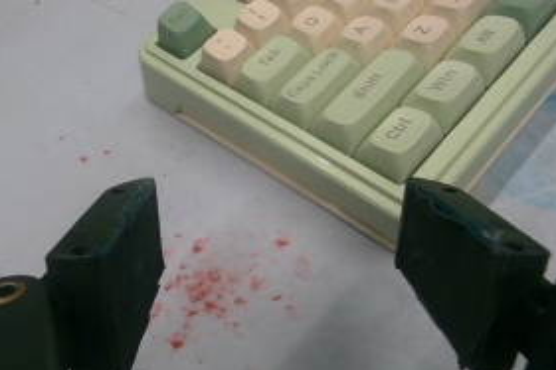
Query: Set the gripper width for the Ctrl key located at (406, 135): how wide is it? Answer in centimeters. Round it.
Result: The Ctrl key located at (406, 135): about 2 centimeters.
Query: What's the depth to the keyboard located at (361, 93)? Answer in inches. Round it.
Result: 5 inches from the camera.
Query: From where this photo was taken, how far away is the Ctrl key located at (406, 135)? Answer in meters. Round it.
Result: It's roughly 0.13 meters from the lens.
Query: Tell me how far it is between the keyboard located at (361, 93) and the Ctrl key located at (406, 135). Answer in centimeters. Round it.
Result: My estimate is 2 centimeters.
